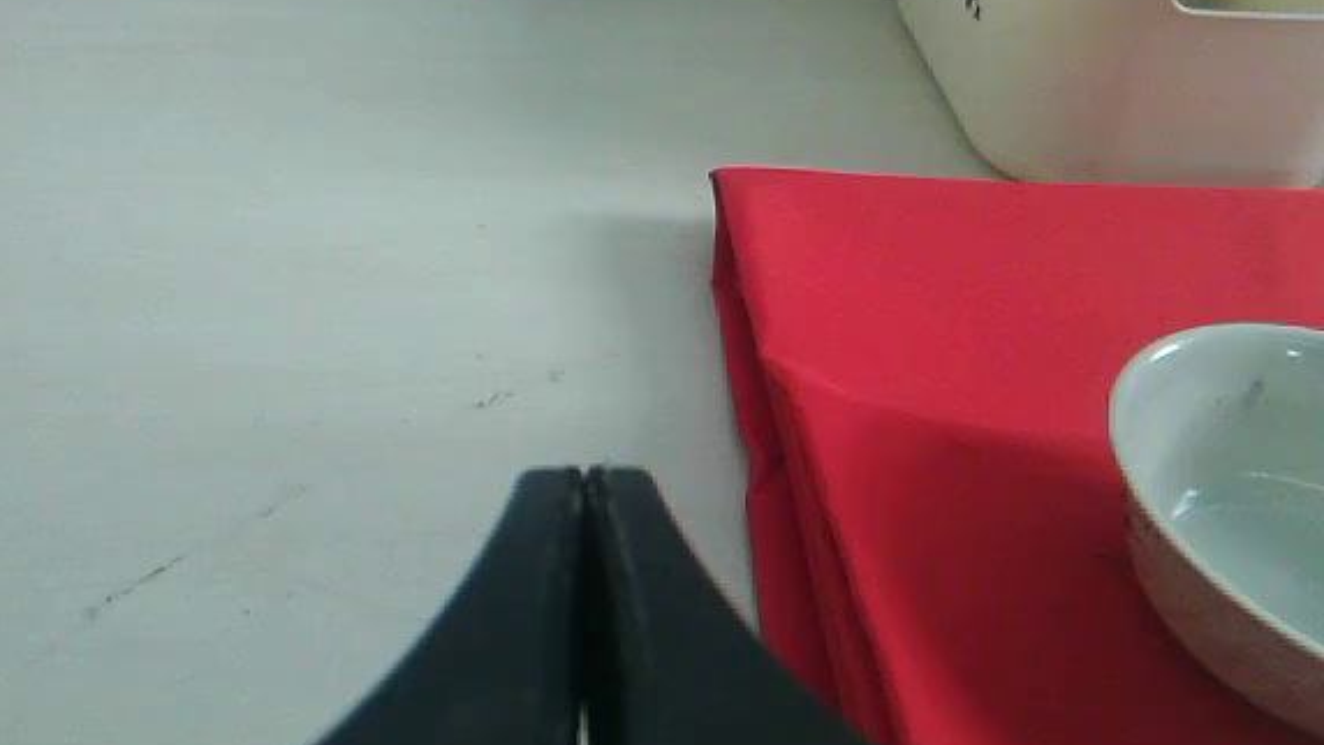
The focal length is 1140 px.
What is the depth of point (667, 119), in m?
0.518
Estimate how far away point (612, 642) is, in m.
0.086
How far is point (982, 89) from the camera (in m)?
0.490
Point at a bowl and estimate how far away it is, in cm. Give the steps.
Position in the image: (1232, 510)
Edges: (1216, 325), (1216, 674)
Span in the image = 674 − 325 = 349 px
Actual span ≈ 8.9 cm
Depth = focal length × actual span / span in the image = 1140 × 8.9 / 349 = 29.1 cm
